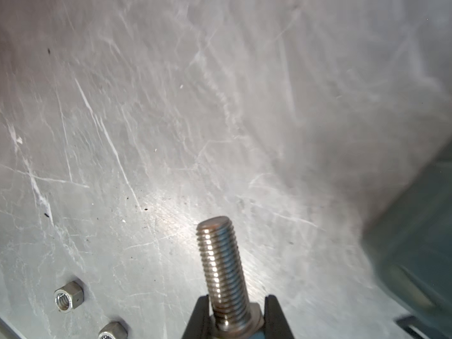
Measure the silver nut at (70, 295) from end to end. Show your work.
Real size ≈ 2.9 cm
Endpoints: (56, 304), (82, 289)
Apparent size = √((82 - 56)² + (304 - 289)²) = 30 px
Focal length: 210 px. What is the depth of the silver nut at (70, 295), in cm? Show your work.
Distance from the camera = focal length · real size / apparent size = 210 · 2.9 / 30 = 20.3 cm
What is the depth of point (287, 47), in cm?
14.6
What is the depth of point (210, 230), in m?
0.081
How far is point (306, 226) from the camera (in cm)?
15.8
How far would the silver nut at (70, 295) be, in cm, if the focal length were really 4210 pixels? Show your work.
Distance from the camera = focal length · real size / apparent size = 4210 · 2.9 / 30 = 407.0 cm
